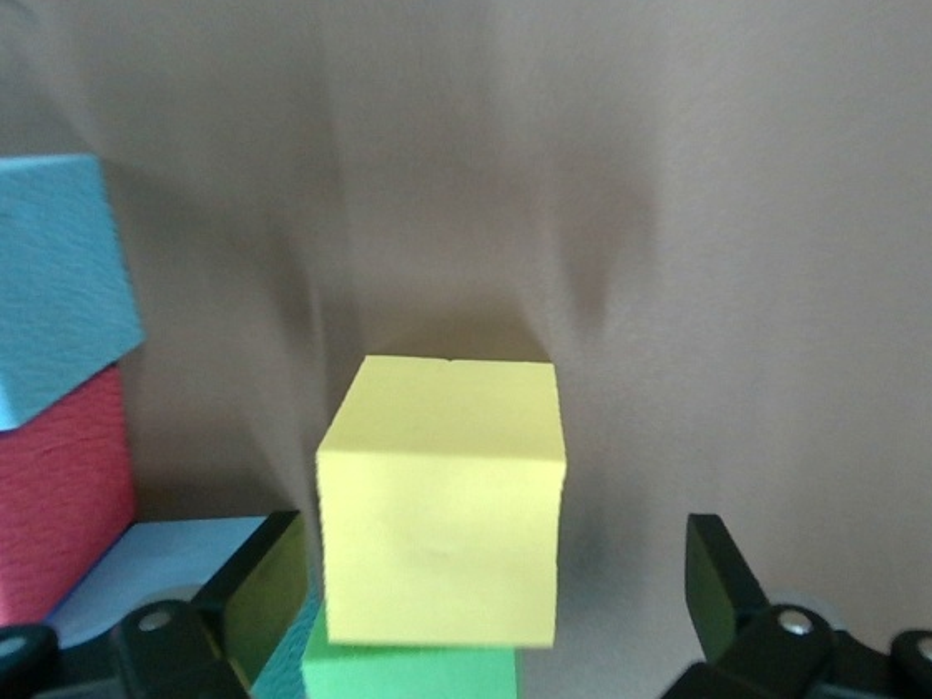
### If the wrist rolled 180 degrees so the camera is upside down, would the light blue foam cube near (68, 307) show up to the right or left of the yellow block near (441, 454)?
right

### After applying np.flipud to the image, which would appear higher, the light blue foam cube near (68, 307) or the yellow block near (441, 454)?
the yellow block

### Which way should a wrist camera swing, right or left, to re-center its view from the pink block near (63, 462) to the yellow block near (441, 454)?
right

### If the screen darkens row by row starting at the bottom, which of the yellow block near (441, 454) or the light blue foam cube near (68, 307) goes dark first?
the yellow block

